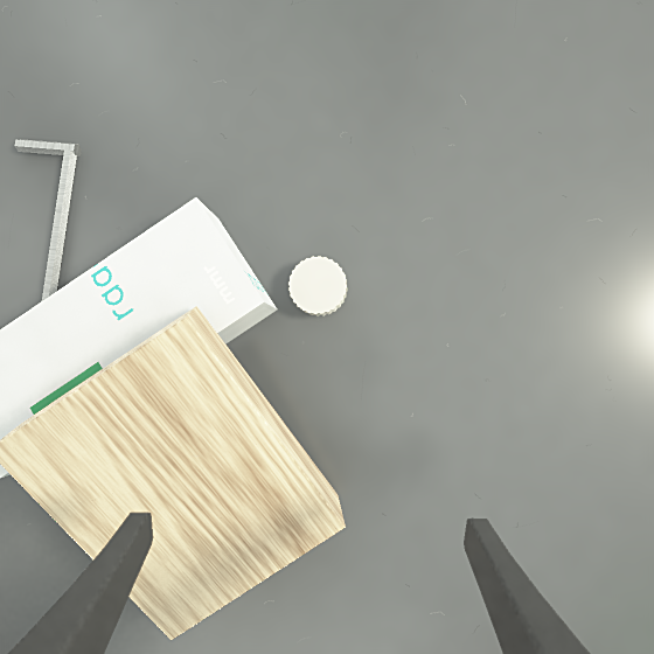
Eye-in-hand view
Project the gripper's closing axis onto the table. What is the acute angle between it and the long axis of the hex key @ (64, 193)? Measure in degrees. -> 85°.
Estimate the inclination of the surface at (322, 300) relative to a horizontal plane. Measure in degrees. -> 0°.
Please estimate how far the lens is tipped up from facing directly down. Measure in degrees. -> 6°.
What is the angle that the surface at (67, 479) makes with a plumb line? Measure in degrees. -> 71°.
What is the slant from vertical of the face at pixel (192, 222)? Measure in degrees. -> 90°.
